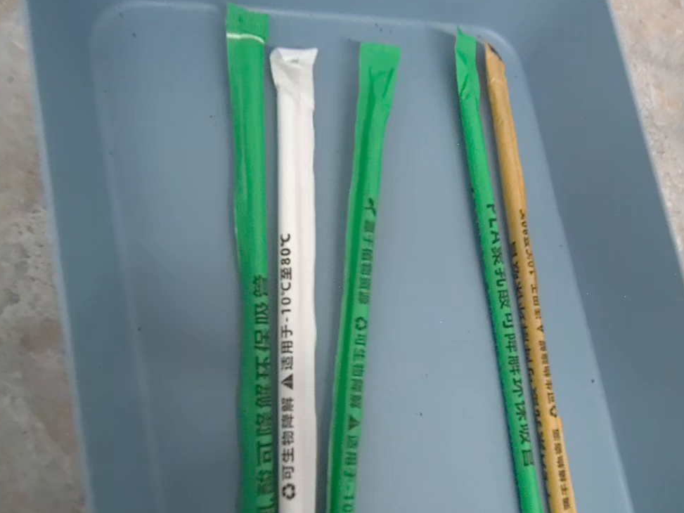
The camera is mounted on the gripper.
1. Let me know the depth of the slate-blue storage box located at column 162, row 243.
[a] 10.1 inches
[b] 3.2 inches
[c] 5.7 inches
[c] 5.7 inches
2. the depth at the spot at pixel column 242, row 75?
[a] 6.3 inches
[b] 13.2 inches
[a] 6.3 inches
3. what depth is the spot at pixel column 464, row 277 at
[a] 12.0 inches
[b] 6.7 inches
[b] 6.7 inches
